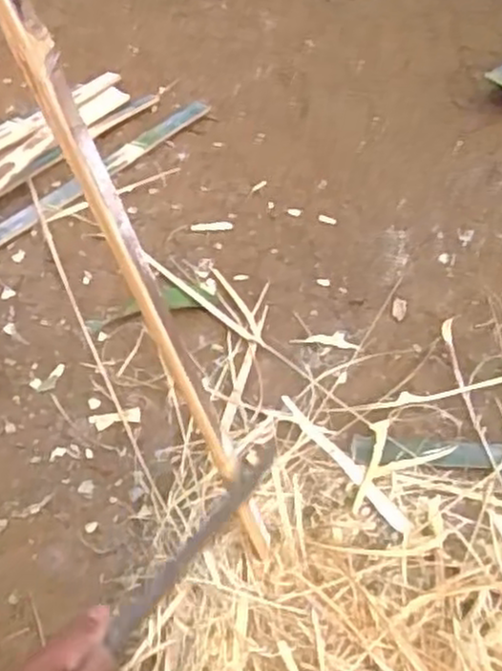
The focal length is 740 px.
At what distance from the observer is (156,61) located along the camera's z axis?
4.104 feet

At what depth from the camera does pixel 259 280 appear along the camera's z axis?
35.78 inches

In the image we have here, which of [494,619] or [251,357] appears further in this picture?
[251,357]

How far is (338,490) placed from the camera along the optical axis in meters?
0.720

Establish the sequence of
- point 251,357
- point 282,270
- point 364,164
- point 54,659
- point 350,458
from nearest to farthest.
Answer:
point 54,659 → point 350,458 → point 251,357 → point 282,270 → point 364,164

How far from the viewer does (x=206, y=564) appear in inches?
25.86

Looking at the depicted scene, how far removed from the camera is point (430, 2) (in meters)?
1.399

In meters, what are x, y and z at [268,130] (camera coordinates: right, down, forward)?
(0.027, -0.310, 1.113)

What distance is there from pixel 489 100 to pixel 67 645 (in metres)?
1.026

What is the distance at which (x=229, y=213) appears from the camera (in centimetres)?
99.5

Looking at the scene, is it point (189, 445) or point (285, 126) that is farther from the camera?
point (285, 126)

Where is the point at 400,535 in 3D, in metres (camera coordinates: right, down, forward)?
(0.135, 0.180, 0.683)

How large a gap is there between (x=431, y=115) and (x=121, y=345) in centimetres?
64.5

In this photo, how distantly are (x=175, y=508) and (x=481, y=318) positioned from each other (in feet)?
1.369

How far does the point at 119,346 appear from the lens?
0.834 metres

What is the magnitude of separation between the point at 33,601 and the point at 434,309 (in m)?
0.531

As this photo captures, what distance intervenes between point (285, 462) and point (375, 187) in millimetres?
459

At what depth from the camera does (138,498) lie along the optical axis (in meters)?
0.722

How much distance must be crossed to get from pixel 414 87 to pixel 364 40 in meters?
0.177

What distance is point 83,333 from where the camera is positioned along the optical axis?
33.48 inches

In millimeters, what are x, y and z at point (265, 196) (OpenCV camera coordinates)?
(20, -192, 1017)

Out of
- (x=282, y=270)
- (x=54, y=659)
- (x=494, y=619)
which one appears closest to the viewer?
(x=54, y=659)

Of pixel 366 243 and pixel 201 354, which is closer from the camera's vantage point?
pixel 201 354
